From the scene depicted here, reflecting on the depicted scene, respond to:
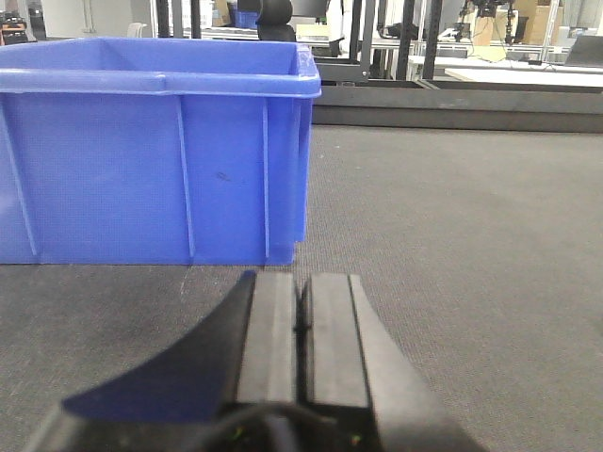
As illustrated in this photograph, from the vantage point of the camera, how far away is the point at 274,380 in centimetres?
7.9

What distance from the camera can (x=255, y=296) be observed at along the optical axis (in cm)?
10.6

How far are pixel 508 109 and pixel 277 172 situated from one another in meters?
0.90

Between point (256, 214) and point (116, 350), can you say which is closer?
point (116, 350)

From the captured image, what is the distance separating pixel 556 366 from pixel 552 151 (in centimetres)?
68.4

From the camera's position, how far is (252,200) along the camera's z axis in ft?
1.29

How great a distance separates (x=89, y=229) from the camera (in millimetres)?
398

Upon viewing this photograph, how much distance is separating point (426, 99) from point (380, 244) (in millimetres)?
692

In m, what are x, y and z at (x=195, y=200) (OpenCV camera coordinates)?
(-0.080, -0.004, 0.390)

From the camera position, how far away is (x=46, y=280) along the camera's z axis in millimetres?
391

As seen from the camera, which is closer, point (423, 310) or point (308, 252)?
point (423, 310)

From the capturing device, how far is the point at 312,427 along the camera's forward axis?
70 mm

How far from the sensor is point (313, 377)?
8.1cm

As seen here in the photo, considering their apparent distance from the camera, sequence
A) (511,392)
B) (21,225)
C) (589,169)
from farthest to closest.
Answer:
1. (589,169)
2. (21,225)
3. (511,392)

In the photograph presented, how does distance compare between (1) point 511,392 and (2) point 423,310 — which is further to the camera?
(2) point 423,310

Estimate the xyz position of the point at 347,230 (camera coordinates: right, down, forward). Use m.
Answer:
(0.063, 0.028, 0.515)

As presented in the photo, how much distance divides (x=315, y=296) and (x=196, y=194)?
294 millimetres

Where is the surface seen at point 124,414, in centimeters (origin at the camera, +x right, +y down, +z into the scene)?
(-2.2, 2.9, 6.4)

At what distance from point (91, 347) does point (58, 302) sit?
0.07 metres

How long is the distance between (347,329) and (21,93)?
34.0 centimetres

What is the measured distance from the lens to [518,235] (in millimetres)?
517

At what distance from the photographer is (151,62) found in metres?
0.75

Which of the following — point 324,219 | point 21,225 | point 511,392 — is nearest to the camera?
point 511,392
